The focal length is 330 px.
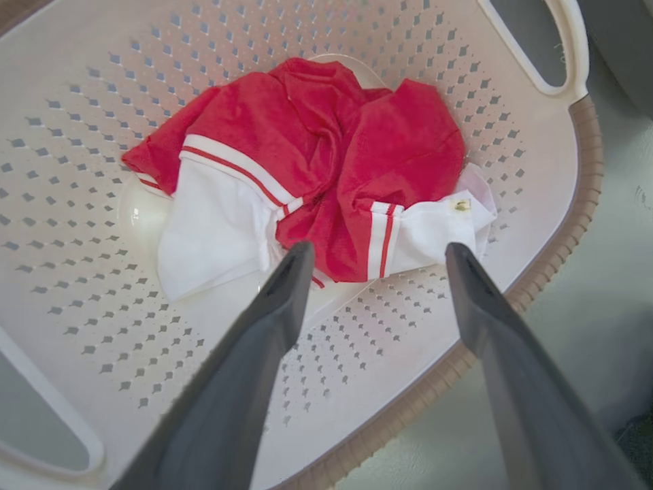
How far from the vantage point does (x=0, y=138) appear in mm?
163

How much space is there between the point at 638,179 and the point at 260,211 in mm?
448

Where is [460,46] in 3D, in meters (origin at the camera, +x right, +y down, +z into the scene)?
(0.079, -0.118, 0.183)

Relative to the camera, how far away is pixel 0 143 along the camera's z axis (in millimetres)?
165

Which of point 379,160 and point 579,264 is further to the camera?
point 579,264

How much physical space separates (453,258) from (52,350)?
18.3 cm

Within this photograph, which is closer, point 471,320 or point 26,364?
point 471,320

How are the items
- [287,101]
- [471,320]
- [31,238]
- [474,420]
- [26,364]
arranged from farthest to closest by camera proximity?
[474,420] → [287,101] → [31,238] → [26,364] → [471,320]

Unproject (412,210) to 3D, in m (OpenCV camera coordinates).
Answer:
(0.049, -0.020, 0.183)

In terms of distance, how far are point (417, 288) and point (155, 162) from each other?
7.62 inches

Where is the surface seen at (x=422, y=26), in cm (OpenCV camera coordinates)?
(5.9, -13.5, 19.3)

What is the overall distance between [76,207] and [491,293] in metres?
0.250

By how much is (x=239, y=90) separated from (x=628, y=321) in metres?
0.480

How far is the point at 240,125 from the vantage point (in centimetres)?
22.0

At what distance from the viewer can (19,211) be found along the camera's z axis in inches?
7.26

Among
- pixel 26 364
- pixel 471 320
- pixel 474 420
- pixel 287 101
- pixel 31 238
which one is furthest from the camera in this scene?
pixel 474 420

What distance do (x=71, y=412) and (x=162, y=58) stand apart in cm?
18.7

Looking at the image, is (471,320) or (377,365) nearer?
(471,320)

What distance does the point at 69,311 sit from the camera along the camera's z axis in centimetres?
19.0

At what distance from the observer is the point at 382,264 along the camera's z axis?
20.0 centimetres

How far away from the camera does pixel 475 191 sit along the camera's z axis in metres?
0.214

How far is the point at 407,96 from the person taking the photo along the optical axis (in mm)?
206

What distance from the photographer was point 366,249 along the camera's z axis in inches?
7.73
